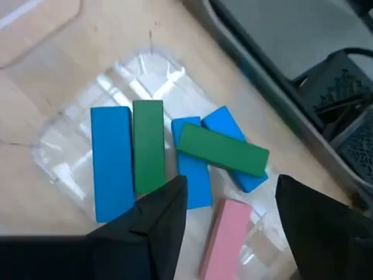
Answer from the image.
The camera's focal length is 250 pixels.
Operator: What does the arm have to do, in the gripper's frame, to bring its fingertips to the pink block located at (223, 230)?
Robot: 0.1 in to the left, 3.5 in down and 3.0 in forward in the gripper frame.
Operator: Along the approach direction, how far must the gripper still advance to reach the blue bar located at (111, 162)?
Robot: About 3.2 in along the axis.
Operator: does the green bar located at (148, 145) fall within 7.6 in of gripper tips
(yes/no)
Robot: Yes
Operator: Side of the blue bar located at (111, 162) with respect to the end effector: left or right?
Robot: Should be left.
